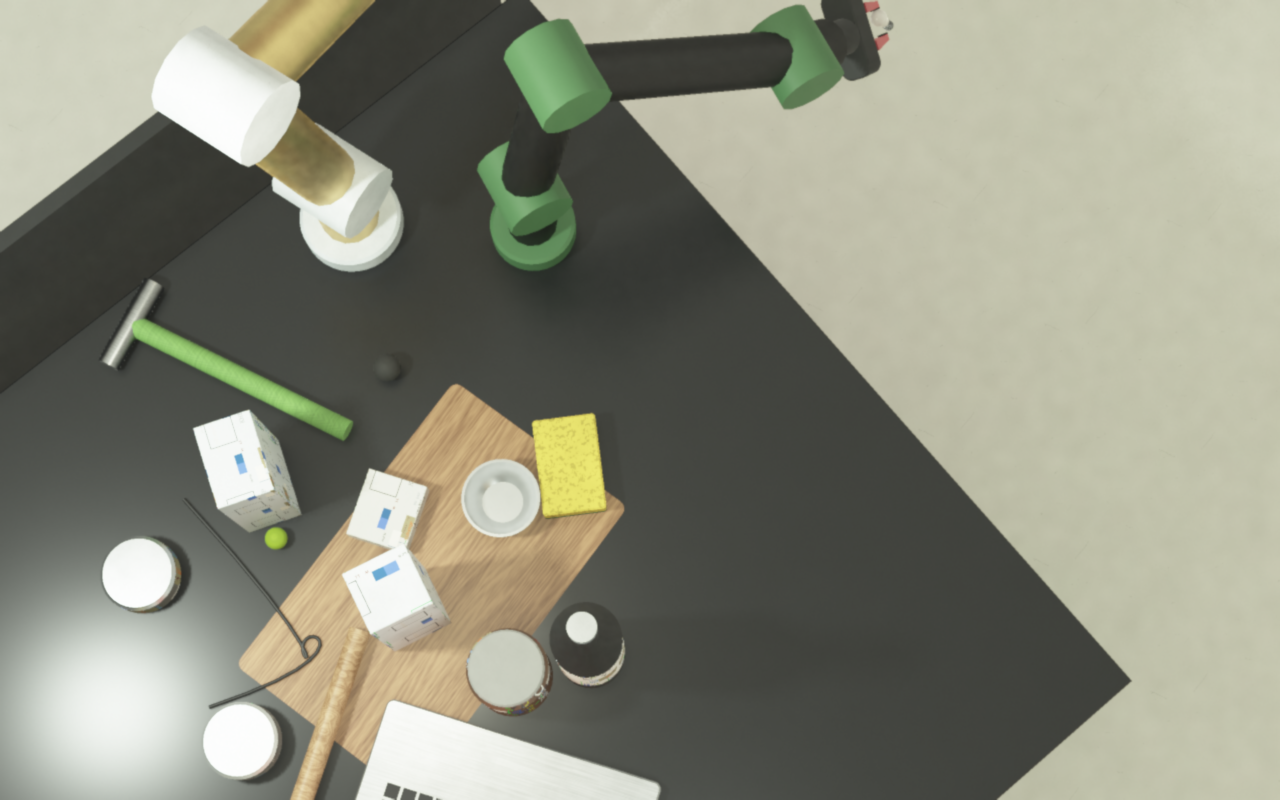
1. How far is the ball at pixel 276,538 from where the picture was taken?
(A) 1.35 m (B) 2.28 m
B
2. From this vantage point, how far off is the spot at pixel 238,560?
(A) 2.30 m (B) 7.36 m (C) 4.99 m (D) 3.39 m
A
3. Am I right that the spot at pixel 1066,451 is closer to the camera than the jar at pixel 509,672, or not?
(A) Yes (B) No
B
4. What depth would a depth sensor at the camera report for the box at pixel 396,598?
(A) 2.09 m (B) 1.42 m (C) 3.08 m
A
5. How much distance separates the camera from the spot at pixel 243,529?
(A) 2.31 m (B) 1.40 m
A
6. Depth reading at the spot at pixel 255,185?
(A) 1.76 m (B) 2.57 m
B
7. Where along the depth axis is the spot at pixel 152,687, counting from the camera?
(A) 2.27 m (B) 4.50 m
A
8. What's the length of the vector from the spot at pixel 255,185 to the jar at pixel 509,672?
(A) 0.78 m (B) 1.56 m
A
